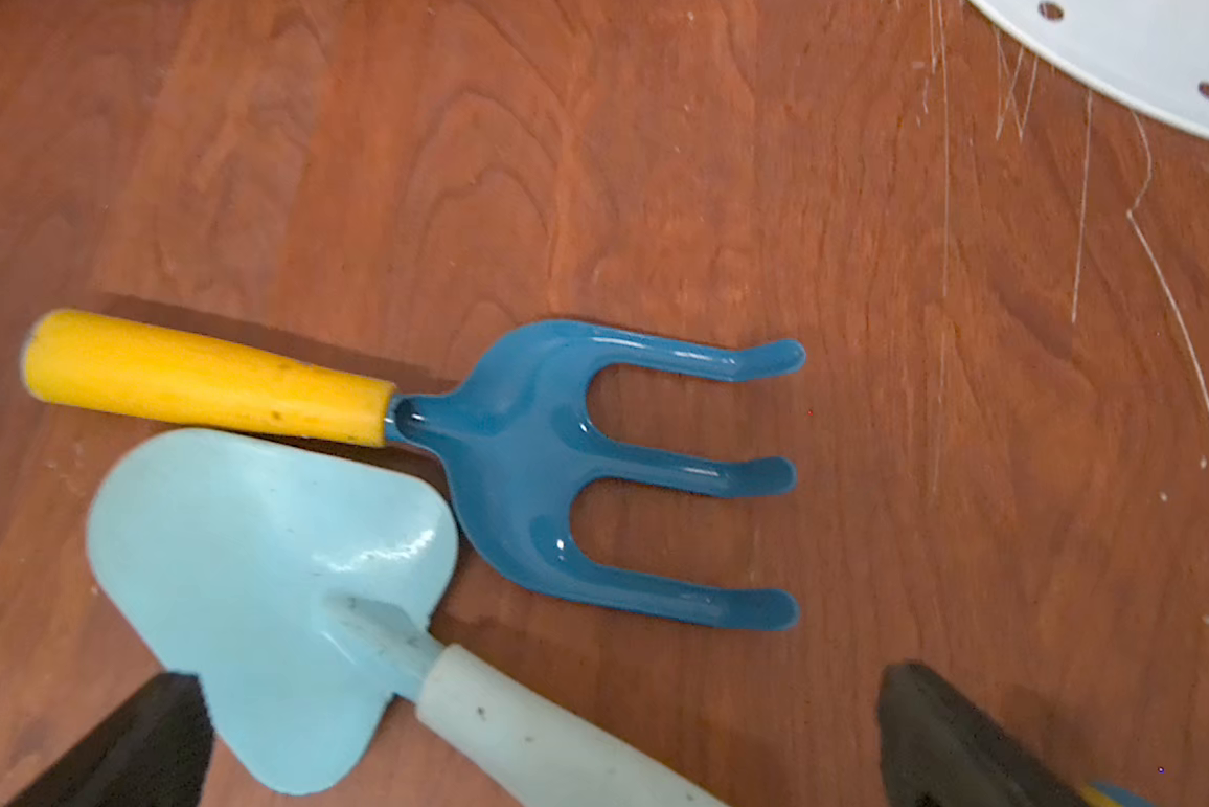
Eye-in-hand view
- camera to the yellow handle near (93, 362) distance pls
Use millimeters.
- 195 millimeters.
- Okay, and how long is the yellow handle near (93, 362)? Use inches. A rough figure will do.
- 4 inches.
